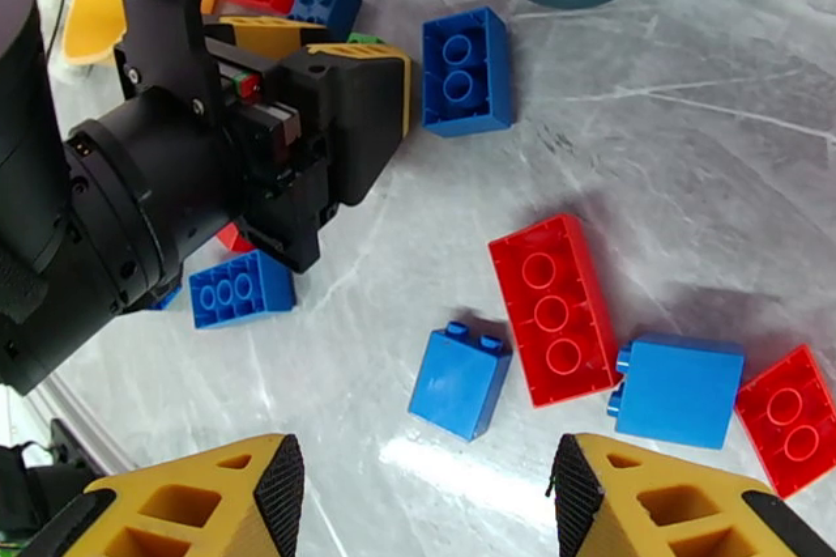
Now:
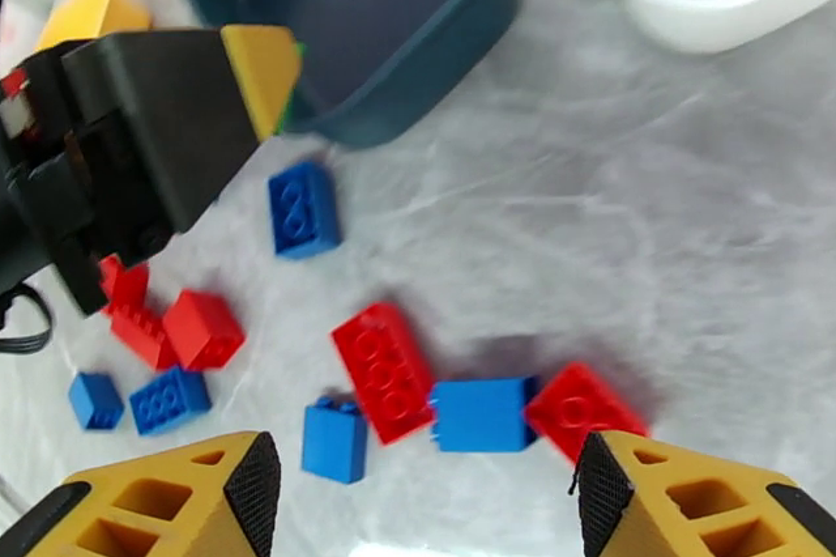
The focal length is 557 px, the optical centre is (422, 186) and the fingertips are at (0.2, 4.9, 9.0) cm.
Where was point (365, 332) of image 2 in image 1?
[539, 253]
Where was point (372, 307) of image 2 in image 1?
[554, 220]
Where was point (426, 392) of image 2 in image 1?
[604, 347]
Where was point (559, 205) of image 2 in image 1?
[803, 136]
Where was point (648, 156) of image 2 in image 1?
out of view
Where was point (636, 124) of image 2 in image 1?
out of view
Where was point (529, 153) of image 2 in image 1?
[774, 62]
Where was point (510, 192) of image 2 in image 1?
[744, 105]
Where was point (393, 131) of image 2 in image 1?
out of view
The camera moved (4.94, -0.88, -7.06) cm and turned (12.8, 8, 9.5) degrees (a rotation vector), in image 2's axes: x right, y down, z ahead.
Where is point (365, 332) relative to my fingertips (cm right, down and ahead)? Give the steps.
Same point in image 1: (539, 253)
Lens distortion: small
With the camera's turn undone = (539, 253) rotated by (-12.8, -8, -9.5) degrees = (484, 367)
Shift in x = 484 - 365 = 119 px
Pixels from centre = 484 - 422 = 62 px
Depth = (focal length * move right - pixels from centre * move ahead) / shift = (557 * 4.94 - 62 * (-7.06)) / 119 = (2751.58 - (-437.72)) / 119 = 3189.3 / 119 = 26.8 cm
Right of the camera ~ -2.8 cm
Down from the camera ~ 7.2 cm
From the fingertips = (right, down, depth) - fingertips = (-2.8, 7.2, 26.8) - (0.2, 4.9, 9.0) = (-3.0, 2.3, 17.8) cm
Between the fingers? no
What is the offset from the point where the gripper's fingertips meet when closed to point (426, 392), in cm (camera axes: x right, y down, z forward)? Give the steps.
Same point in image 1: (604, 347)
Lens distortion: too large to triangulate
Depth ~ 24.2 cm
Right of the camera ~ 0.2 cm
Down from the camera ~ 9.4 cm
From the fingertips = (right, down, depth) - fingertips = (0.2, 9.4, 24.2) - (0.2, 4.9, 9.0) = (0.0, 4.5, 15.2) cm
Between the fingers? no
